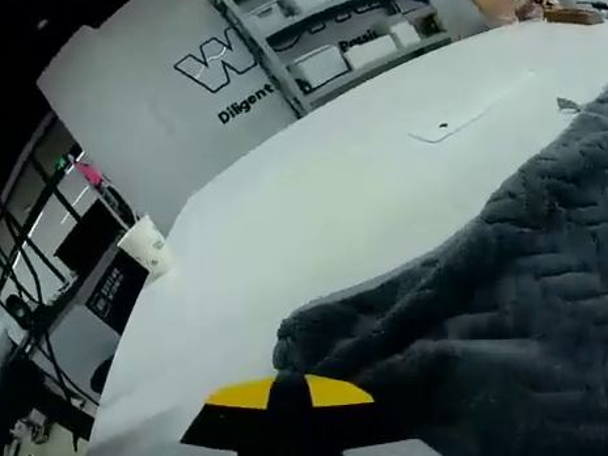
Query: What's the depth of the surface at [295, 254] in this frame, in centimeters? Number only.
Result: 22.5
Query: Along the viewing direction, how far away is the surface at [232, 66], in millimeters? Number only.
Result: 2090
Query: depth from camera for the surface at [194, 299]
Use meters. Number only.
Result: 0.264
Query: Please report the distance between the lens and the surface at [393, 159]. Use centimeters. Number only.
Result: 26.4
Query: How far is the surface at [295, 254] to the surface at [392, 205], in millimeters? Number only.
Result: 87
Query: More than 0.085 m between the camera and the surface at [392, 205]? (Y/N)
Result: Y
